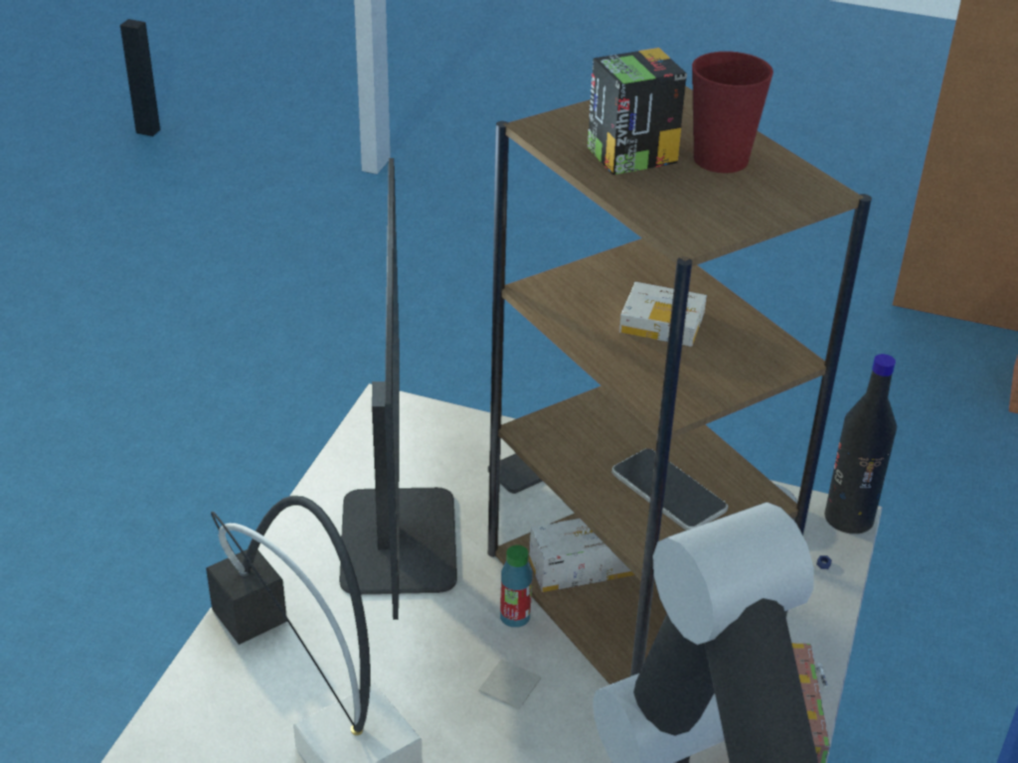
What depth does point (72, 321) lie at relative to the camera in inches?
164.29

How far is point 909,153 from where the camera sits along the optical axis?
16.699 feet

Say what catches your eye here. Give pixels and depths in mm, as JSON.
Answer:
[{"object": "phone", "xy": [680, 491], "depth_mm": 1888}]

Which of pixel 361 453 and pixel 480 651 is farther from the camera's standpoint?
pixel 361 453

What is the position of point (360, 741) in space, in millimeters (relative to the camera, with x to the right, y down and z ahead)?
(-185, 449, 1806)

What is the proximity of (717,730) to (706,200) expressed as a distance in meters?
0.599

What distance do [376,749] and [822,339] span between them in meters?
2.685

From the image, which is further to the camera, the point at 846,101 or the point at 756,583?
the point at 846,101

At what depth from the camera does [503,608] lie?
2.017 metres

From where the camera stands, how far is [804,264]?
450.3 cm

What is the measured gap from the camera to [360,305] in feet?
14.011

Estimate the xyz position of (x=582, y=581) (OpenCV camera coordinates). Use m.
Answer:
(0.105, 0.287, 2.077)

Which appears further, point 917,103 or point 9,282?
point 917,103

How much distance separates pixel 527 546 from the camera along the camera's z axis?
2142 millimetres

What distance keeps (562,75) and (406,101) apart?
24.86 inches

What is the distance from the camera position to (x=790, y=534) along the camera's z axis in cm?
139.7

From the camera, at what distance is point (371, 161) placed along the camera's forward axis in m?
4.859

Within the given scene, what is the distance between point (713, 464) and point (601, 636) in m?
0.288
